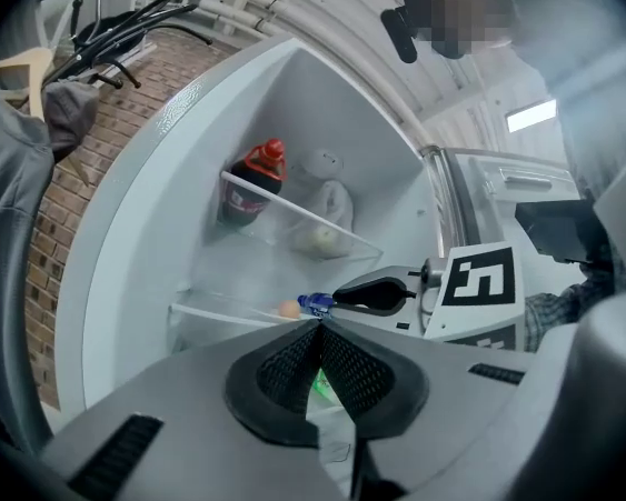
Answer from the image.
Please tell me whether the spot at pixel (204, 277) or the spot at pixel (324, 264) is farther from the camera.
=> the spot at pixel (324, 264)
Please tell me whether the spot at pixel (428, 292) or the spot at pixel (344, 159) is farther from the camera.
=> the spot at pixel (344, 159)
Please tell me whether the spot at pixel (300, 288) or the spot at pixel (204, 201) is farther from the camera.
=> the spot at pixel (300, 288)
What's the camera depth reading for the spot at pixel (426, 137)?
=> 115.6 cm
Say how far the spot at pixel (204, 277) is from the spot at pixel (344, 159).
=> 49.7 cm
